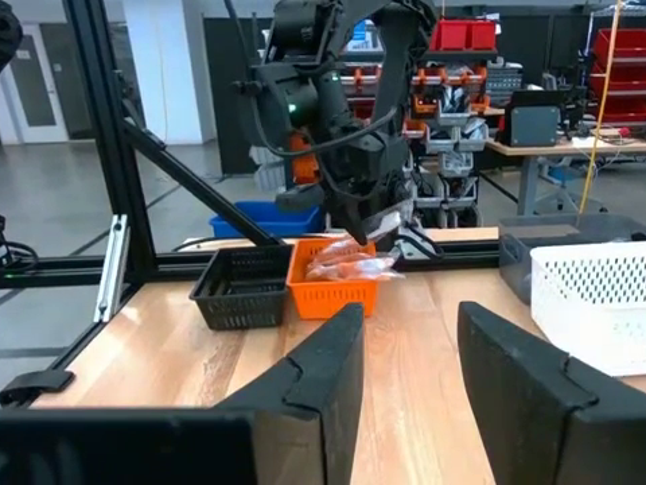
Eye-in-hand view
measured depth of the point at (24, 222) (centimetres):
346.1
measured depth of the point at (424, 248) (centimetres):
66.2
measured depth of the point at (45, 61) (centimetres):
497.2
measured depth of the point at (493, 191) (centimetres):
361.3
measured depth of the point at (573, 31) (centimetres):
382.5
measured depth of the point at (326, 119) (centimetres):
47.3
